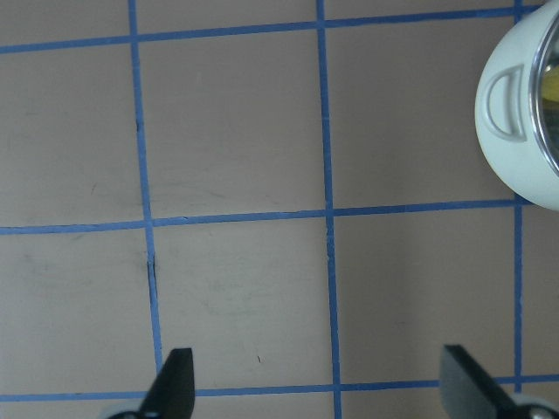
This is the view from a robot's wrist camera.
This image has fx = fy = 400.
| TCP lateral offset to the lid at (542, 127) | Right: 0.234 meters |
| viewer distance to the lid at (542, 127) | 0.380 meters |
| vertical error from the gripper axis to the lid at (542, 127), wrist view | Up: 0.113 meters |
